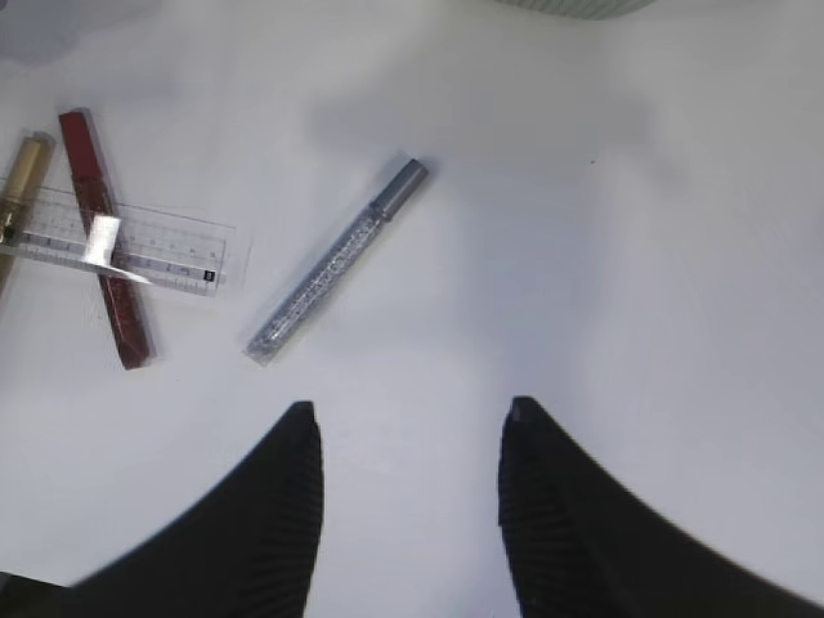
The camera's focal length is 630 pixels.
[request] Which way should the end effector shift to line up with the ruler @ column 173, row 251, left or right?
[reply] Left
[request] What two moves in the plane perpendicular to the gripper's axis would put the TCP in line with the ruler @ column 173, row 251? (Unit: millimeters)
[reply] Left: 117 mm and down: 46 mm
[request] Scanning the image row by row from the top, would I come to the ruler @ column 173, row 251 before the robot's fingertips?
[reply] Yes
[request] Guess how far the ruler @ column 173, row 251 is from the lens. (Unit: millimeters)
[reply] 324 mm
